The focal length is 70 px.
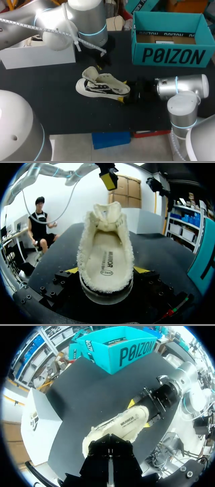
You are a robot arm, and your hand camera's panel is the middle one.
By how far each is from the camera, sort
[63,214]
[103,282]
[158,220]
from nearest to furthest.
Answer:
1. [103,282]
2. [158,220]
3. [63,214]

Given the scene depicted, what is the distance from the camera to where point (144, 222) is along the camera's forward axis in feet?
1.181

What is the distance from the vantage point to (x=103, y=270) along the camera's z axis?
90 millimetres

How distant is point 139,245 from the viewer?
243 millimetres

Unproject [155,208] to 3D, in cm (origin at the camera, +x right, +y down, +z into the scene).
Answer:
(98.7, -70.7, 111.4)

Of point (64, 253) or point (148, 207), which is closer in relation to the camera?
point (64, 253)

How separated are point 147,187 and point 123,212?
1.976 m

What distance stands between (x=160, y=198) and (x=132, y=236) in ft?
7.000

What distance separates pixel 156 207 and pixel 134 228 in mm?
1997

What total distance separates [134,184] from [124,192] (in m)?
0.420

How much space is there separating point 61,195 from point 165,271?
1.820m

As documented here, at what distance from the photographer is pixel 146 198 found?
4.855 ft

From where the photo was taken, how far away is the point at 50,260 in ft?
0.441

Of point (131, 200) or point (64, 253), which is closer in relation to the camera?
point (64, 253)

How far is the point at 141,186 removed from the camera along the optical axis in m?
1.259

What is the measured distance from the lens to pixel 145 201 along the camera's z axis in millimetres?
1503

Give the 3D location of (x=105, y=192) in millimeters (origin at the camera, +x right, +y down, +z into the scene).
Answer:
(-49, -1092, 1263)

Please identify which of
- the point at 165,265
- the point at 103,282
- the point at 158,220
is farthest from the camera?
the point at 158,220

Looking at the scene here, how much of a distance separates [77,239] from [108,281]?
9.12 inches

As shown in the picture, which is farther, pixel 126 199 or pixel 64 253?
pixel 126 199

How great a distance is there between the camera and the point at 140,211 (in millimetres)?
319

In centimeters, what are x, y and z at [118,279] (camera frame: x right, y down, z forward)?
(1.3, 4.4, 7.5)

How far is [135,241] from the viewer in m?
0.268
